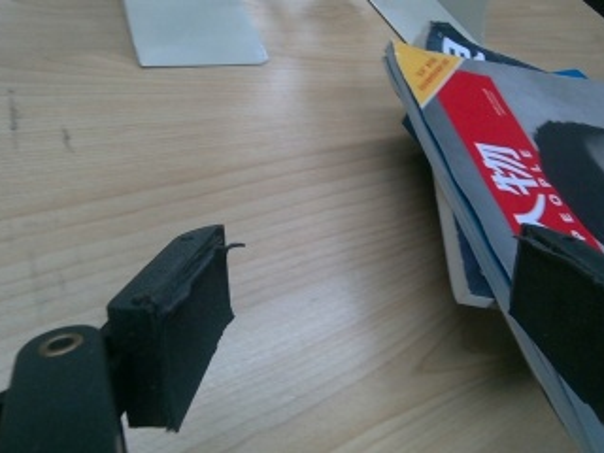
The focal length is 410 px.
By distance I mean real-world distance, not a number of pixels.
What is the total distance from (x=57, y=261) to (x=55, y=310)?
22mm

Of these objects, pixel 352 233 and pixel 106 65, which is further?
pixel 106 65

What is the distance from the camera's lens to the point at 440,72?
216 millimetres

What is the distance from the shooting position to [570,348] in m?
0.074

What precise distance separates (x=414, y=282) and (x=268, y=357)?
0.282ft

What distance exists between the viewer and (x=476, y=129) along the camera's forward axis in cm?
19.7

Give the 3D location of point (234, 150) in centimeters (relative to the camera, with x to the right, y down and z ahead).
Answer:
(-3.7, -4.3, 23.4)

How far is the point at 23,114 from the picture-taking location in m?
0.214

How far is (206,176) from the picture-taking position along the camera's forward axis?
0.219 m

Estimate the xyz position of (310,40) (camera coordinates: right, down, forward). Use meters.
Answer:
(0.007, -0.142, 0.312)

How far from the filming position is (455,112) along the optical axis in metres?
0.200

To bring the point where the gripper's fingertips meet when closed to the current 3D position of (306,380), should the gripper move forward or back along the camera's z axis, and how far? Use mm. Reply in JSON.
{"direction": "forward", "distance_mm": 59}

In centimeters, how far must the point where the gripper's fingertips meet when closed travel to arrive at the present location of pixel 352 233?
10.8

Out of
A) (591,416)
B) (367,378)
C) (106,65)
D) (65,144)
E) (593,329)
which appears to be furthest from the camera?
(106,65)

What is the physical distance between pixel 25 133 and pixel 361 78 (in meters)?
0.212

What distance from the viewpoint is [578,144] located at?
0.216 m

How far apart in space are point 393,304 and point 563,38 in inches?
16.91

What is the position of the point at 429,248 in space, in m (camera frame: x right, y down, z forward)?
(0.072, 0.012, 0.227)

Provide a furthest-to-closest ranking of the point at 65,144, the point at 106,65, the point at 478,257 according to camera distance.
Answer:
the point at 106,65 > the point at 65,144 > the point at 478,257

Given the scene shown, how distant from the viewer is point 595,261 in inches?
2.86

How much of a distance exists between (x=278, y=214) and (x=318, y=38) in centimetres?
17.3

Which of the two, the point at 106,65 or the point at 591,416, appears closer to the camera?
the point at 591,416

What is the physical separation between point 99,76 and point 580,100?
0.291m

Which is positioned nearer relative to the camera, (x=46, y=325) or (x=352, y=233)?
(x=46, y=325)

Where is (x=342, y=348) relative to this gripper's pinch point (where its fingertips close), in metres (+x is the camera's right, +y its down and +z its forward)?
(0.002, 0.047, 0.070)

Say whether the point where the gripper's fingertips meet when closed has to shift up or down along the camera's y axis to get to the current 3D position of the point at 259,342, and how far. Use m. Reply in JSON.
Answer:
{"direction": "down", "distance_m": 0.042}

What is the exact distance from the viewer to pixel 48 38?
0.247m
